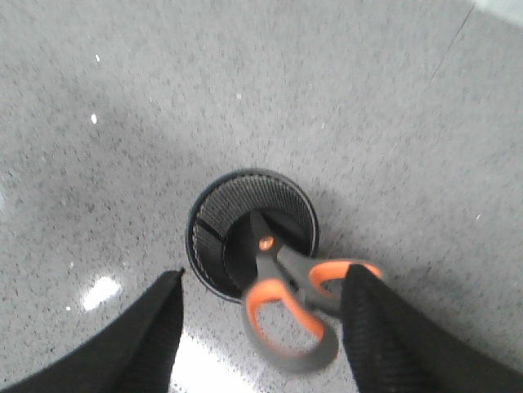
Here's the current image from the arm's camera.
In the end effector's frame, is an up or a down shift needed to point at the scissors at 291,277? down
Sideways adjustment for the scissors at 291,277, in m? right: 0.017
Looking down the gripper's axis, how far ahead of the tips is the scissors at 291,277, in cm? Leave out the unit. 10.4
